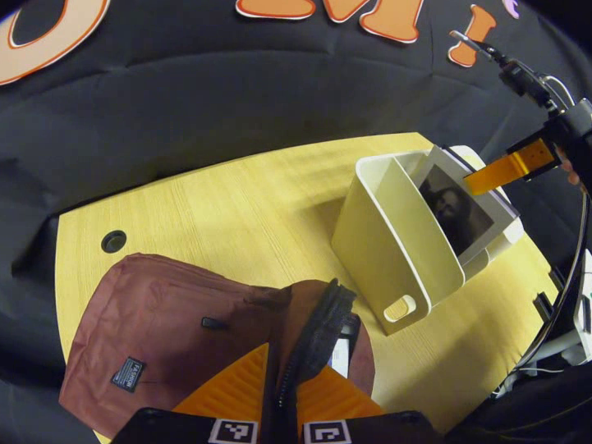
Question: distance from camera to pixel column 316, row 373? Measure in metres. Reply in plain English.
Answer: About 0.103 metres.

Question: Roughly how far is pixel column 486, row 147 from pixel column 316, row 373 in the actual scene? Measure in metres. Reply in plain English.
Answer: About 1.313 metres.

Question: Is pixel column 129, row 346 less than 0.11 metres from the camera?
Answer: nope

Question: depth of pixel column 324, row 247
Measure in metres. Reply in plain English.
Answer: 0.471 metres.

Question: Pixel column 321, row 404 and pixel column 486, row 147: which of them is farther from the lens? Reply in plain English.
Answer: My answer is pixel column 486, row 147.

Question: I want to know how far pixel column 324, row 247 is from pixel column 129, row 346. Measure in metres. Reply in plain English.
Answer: About 0.365 metres, straight-line.

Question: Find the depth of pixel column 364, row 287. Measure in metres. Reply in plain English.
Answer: 0.410 metres or so.

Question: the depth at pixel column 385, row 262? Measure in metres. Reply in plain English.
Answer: Pixel column 385, row 262 sits about 0.340 metres away.

